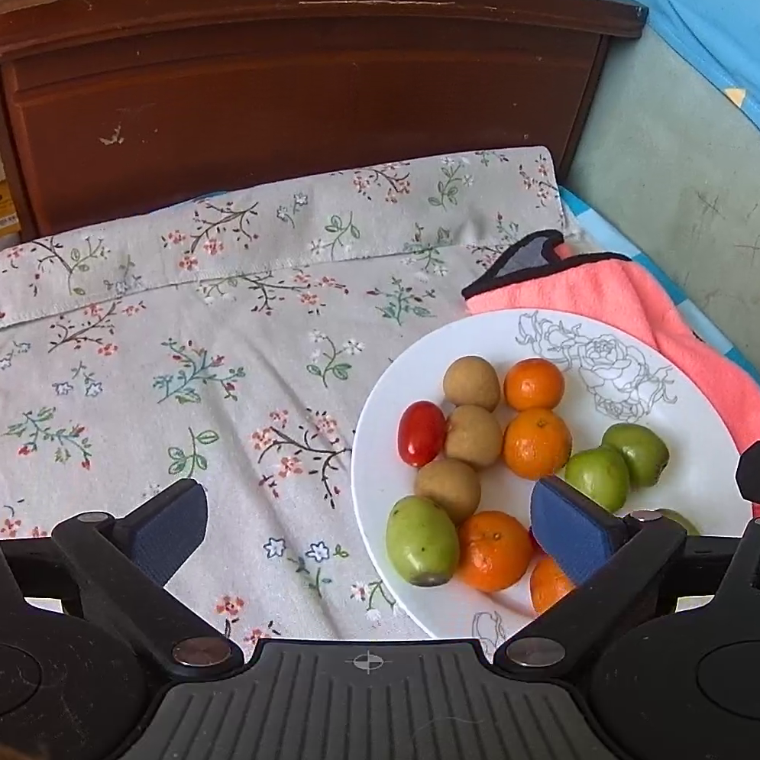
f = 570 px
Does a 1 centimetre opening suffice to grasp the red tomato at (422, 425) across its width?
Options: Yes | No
No

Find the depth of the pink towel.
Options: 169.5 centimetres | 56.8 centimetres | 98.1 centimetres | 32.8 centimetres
32.8 centimetres

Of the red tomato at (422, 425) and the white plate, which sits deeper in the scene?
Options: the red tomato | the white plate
the white plate

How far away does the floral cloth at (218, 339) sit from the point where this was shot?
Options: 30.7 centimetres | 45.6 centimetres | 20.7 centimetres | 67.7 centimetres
30.7 centimetres

